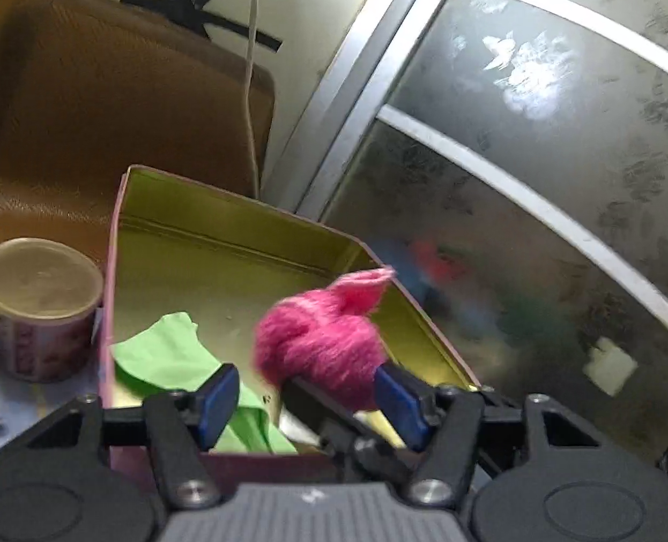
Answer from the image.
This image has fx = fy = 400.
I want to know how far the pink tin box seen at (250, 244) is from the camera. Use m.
Depth: 0.462 meters.
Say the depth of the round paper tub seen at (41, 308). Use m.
0.179 meters.
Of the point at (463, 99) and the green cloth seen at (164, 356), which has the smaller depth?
The closer one is the green cloth seen at (164, 356).
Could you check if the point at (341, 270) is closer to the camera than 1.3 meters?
yes
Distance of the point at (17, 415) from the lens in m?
Approximately 0.162 meters.
